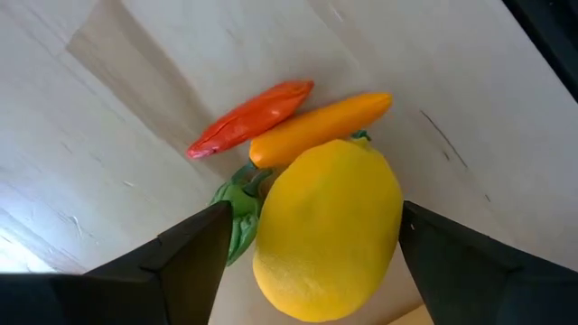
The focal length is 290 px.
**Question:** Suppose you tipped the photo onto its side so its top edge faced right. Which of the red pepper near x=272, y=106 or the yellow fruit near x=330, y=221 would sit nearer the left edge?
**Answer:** the yellow fruit

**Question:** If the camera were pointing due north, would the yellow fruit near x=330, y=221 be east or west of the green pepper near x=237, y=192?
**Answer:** east

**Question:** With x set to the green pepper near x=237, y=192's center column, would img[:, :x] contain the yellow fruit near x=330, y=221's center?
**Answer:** no

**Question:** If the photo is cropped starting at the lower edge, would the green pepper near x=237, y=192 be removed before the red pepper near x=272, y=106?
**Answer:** yes

